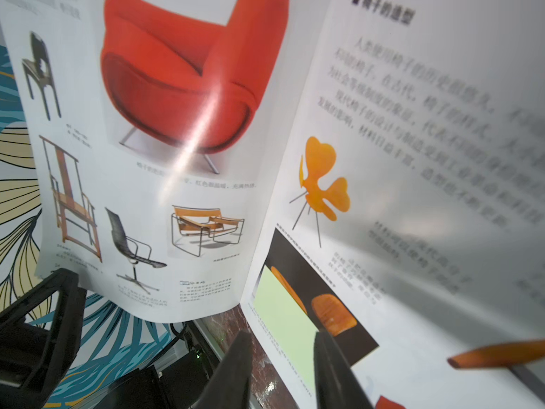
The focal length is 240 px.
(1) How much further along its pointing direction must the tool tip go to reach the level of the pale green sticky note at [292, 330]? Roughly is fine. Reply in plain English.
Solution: Projected onto the approach axis, the distance from the fingertips to the pale green sticky note at [292, 330] comes to 2 inches.
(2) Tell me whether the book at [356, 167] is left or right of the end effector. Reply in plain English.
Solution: To bring the tool in line with the book at [356, 167], nudge it right.
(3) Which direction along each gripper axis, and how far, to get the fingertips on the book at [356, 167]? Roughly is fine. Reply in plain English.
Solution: Measured from the fingertips in the end effector's frame, the book at [356, 167] lies 1 inch to the right, 2 inches up and 1 inch forward.
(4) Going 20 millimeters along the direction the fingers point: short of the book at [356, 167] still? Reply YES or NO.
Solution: YES
